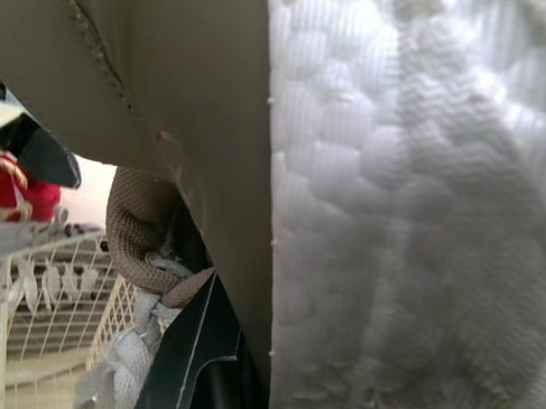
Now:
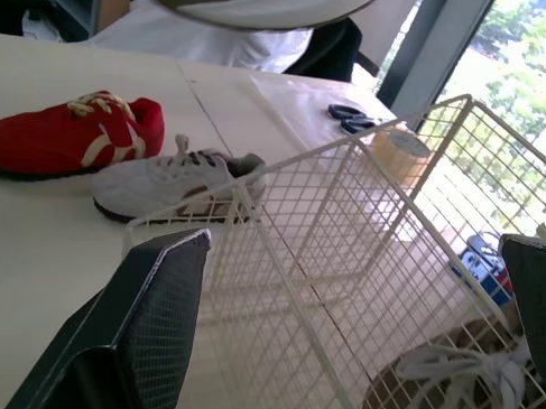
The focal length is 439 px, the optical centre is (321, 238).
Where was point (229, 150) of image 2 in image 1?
hidden
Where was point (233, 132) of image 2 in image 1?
hidden
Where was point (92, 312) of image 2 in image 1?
on the gripper
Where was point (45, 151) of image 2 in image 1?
out of view
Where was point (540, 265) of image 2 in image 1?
on the gripper
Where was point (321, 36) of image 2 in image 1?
hidden
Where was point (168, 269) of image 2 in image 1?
on the gripper
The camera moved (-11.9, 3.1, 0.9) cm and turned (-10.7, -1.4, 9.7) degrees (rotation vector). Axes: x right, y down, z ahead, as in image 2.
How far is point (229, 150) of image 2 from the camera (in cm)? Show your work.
Match in image 1: hidden, so can't triangulate
Depth ~ 55.5 cm
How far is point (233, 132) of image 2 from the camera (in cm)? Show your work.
Match in image 1: hidden, so can't triangulate
Depth ~ 59.5 cm
